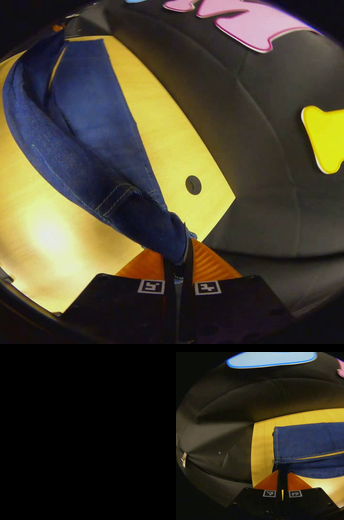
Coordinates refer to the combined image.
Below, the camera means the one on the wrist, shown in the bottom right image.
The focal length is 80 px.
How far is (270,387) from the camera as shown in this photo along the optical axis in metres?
0.199

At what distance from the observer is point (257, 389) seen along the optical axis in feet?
0.686

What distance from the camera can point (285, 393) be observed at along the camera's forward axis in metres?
0.222

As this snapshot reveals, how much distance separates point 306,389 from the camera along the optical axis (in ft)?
0.620

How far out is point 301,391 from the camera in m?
0.200

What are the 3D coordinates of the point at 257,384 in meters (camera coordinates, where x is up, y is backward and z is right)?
(0.184, -0.186, -0.026)

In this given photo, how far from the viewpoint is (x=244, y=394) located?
0.228m

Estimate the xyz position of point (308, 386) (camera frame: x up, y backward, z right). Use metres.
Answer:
(0.210, -0.169, 0.149)

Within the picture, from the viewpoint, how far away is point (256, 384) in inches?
7.40

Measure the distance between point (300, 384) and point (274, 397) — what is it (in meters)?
0.117

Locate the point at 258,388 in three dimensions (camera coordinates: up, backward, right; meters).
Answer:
(0.175, -0.205, -0.019)

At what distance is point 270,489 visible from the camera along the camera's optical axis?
0.237 feet

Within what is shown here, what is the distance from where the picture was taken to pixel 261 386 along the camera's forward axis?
0.643ft
